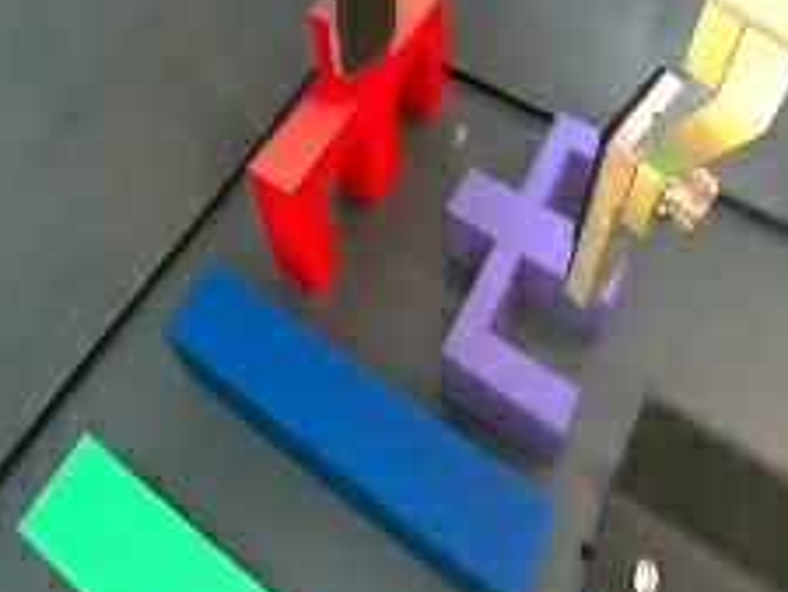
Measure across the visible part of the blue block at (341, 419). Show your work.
True span ≈ 19.3 cm
Endpoints: (187, 302), (533, 565)
Span in the image = sqrt((533 - 187)^2 + (565 - 302)^2) = 435 px
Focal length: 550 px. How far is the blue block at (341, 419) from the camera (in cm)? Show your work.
Depth = focal length * true span / span in the image = 550 * 19.3 / 435 = 24.4 cm
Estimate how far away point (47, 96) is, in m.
0.298
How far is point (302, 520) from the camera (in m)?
0.269
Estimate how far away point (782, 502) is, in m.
0.240
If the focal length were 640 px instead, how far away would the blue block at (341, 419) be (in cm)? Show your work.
Depth = focal length * true span / span in the image = 640 * 19.3 / 435 = 28.4 cm
